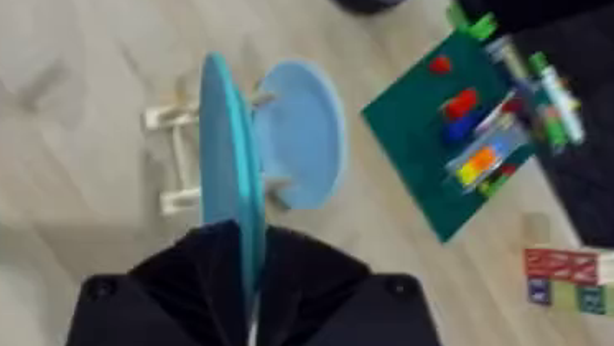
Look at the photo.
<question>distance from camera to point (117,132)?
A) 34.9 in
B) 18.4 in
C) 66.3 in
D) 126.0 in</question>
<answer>B) 18.4 in</answer>
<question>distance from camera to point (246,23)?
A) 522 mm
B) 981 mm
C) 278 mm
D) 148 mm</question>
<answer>A) 522 mm</answer>
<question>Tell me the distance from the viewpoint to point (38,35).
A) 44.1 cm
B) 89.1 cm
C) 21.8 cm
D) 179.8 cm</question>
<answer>A) 44.1 cm</answer>
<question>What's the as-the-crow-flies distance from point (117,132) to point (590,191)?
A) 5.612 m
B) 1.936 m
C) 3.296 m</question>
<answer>B) 1.936 m</answer>
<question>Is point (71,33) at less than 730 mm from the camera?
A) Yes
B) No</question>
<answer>A) Yes</answer>
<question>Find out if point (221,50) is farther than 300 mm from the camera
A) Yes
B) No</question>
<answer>A) Yes</answer>
